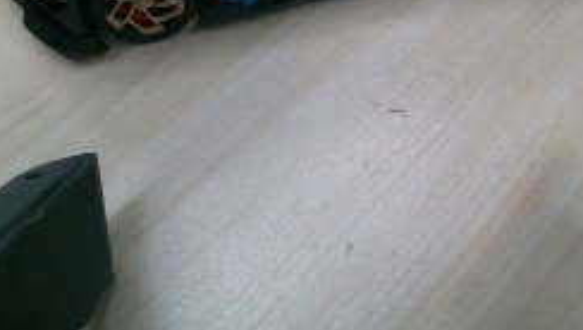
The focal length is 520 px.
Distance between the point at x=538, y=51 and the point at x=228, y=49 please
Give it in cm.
It's about 7.2 cm.
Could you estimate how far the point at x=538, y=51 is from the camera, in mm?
Somewhere near 117 mm.
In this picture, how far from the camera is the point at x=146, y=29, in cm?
Roughly 11.5 cm.
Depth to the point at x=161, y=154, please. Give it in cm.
About 10.8 cm from the camera.
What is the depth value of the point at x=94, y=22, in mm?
It's roughly 110 mm from the lens.
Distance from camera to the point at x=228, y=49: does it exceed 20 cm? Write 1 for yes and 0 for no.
0
